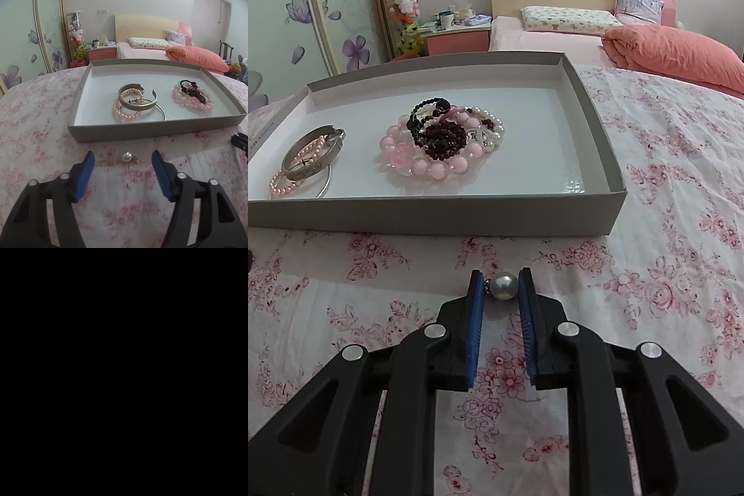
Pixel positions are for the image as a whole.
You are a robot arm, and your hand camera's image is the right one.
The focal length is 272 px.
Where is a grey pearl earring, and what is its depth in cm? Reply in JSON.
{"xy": [504, 287], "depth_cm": 11.9}
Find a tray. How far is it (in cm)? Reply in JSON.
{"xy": [422, 215], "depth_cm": 13.2}
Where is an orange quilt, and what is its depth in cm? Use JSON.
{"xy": [682, 52], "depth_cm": 78.2}
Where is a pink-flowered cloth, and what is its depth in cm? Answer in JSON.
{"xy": [699, 276], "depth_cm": 12.3}
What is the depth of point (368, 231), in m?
0.148
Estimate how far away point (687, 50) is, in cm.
77.7
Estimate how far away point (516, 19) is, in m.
1.601
